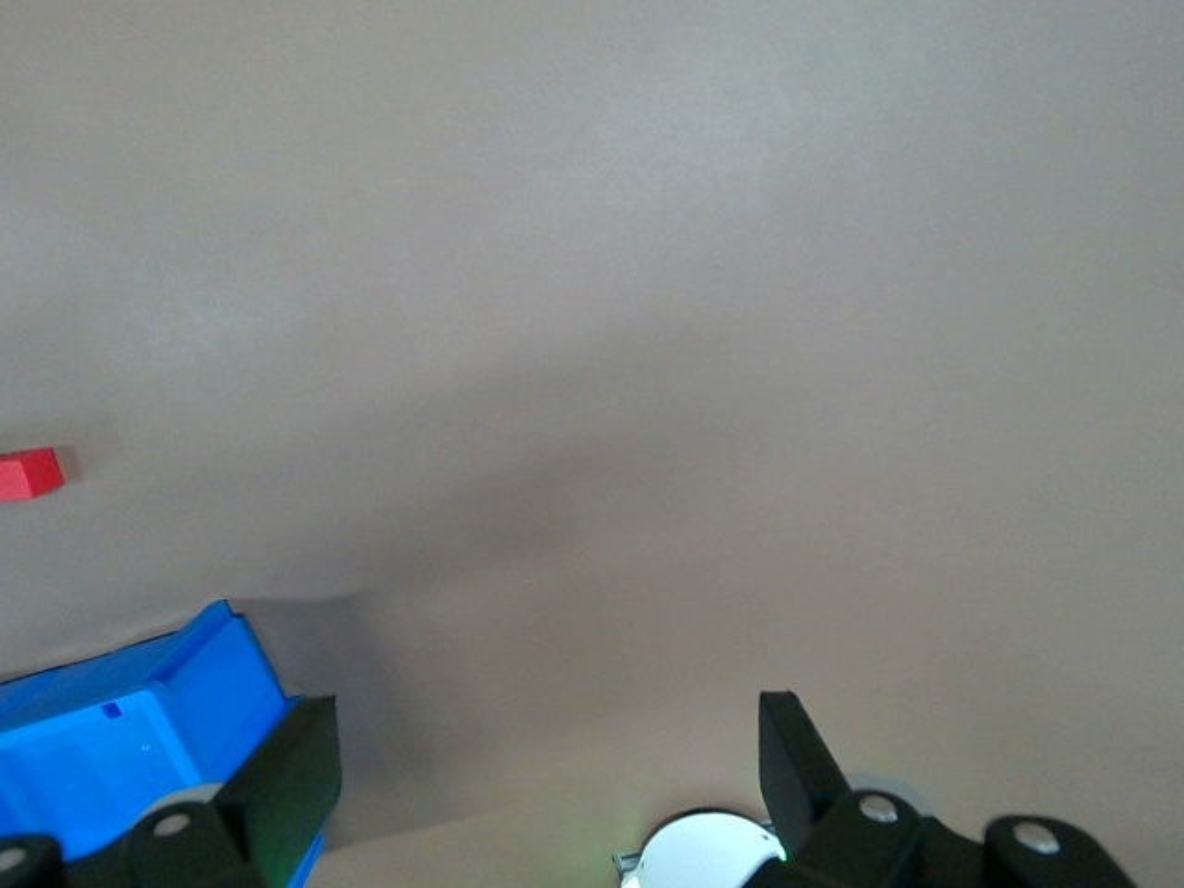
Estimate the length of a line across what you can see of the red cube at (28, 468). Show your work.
Actual size ≈ 3.7 cm
Opposite edges: (26, 452), (33, 496)
Size in pixels = √((33 − 26)² + (496 − 452)²) = 45 px
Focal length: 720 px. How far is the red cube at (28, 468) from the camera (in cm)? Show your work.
Depth = focal length × actual size / size in pixels = 720 × 3.7 / 45 = 59.2 cm
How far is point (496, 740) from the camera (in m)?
0.690
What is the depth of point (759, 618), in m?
0.640
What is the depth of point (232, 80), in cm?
53.0
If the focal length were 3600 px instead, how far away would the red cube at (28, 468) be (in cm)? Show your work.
Depth = focal length × actual size / size in pixels = 3600 × 3.7 / 45 = 296.0 cm
